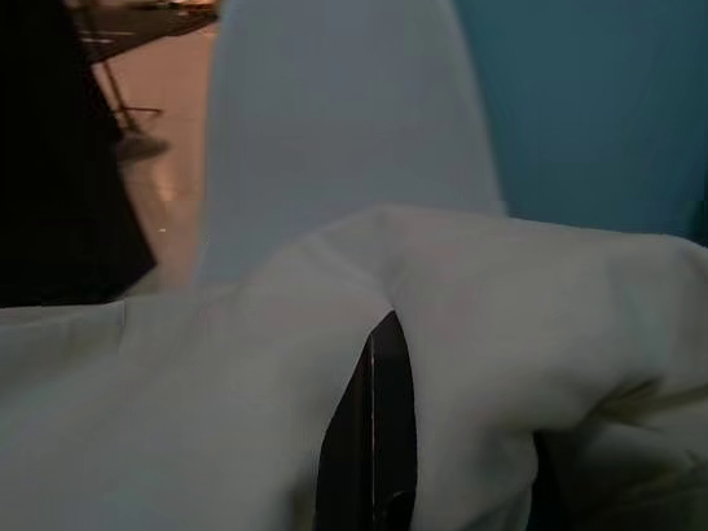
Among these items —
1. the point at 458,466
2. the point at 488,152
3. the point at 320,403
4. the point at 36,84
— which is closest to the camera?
the point at 458,466

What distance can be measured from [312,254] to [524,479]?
8.3cm

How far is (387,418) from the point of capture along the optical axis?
0.227 ft

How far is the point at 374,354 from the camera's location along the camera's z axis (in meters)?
0.08

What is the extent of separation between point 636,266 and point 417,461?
0.04 m

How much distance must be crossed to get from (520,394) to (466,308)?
0.67 inches

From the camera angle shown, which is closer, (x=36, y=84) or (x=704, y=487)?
(x=704, y=487)

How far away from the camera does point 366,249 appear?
122mm

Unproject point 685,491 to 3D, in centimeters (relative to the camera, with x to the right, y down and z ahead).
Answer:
(4.9, 3.3, 7.6)

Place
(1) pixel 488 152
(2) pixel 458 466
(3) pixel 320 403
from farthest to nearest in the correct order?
1. (1) pixel 488 152
2. (3) pixel 320 403
3. (2) pixel 458 466

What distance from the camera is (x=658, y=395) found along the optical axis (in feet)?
0.27

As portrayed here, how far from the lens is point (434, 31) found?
49.3cm

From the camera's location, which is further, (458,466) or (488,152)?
(488,152)

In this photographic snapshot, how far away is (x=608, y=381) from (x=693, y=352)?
0.64 inches

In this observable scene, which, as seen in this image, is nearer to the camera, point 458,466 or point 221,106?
point 458,466

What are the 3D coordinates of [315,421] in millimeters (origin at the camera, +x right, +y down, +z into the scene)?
(-7, 27, 93)

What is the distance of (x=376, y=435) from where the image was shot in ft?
0.22

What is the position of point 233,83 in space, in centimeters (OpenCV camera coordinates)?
(-12.5, -19.1, 55.2)

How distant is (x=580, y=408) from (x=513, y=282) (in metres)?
0.02

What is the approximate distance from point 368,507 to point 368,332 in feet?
0.13

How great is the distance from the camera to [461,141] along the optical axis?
0.52m

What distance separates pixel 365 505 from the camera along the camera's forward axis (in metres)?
0.06

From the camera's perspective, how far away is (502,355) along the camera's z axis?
0.228 feet
